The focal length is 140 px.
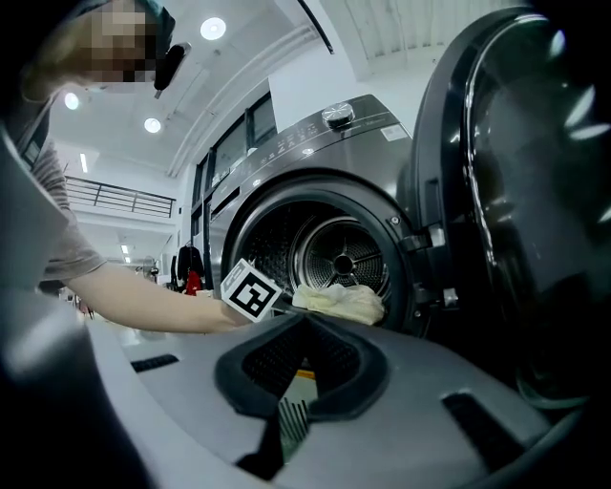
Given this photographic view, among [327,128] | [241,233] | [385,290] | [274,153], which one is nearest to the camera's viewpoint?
[327,128]

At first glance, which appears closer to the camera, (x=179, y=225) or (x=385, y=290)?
(x=385, y=290)

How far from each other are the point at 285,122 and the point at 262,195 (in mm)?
1876

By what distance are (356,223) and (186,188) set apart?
16.181ft

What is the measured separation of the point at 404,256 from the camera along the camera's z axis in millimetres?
184

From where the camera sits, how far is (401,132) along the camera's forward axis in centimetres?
18.4

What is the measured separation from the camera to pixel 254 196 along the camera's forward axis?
1.053ft

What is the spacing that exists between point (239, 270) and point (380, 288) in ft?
2.01

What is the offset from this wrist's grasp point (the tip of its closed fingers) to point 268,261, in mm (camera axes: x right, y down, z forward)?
(-164, 32, 555)

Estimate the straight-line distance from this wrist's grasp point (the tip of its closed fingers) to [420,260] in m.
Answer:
0.15

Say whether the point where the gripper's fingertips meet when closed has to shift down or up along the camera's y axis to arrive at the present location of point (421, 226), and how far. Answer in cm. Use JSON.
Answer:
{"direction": "up", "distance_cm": 7.1}

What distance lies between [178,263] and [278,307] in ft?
10.67

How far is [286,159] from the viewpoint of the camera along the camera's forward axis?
274mm

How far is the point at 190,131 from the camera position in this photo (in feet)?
9.08

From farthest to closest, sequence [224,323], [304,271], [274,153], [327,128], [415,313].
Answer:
[304,271] → [274,153] → [327,128] → [224,323] → [415,313]

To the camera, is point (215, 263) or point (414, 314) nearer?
point (414, 314)

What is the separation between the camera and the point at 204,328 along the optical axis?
20.0 centimetres

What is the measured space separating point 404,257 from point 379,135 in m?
0.21

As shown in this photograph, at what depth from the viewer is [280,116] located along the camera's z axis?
159.3cm

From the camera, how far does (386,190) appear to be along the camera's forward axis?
0.19 m

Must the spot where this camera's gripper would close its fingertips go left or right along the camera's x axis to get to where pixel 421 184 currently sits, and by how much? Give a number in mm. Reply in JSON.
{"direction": "right", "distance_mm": 133}

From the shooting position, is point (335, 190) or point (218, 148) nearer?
point (335, 190)

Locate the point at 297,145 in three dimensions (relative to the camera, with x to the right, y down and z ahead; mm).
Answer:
(-16, -204, 266)

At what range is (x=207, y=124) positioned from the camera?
9.203 ft

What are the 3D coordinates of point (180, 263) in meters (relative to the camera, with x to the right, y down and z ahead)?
(-2.473, 0.397, 2.331)

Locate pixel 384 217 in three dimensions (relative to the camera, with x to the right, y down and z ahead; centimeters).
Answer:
(12.2, -4.0, 20.2)

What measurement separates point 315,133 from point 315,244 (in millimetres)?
573
